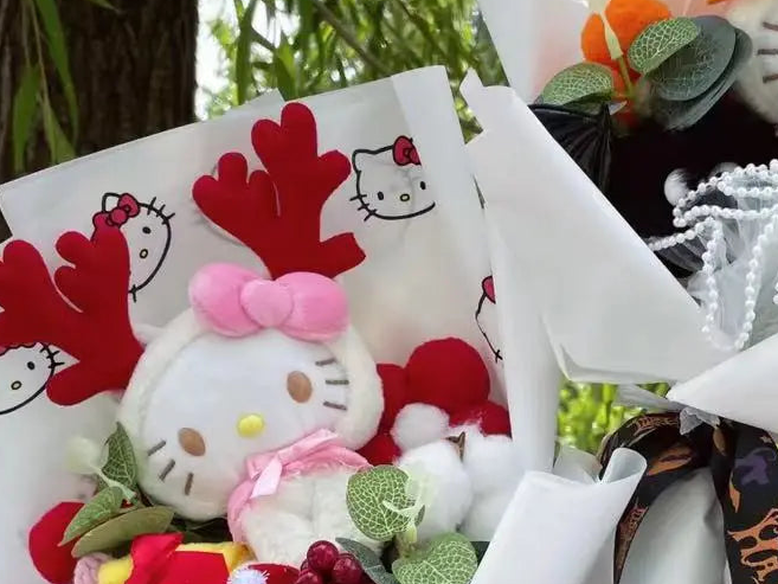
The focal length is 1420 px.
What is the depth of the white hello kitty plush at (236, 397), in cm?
70.0
